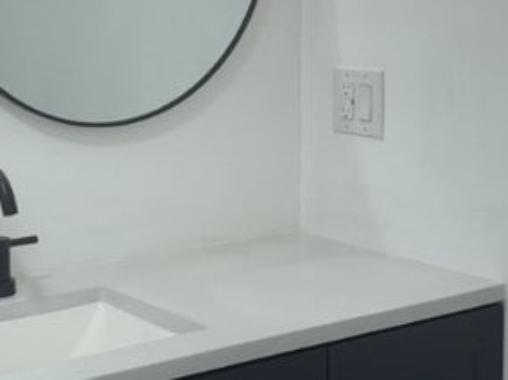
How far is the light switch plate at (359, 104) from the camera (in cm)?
214.6
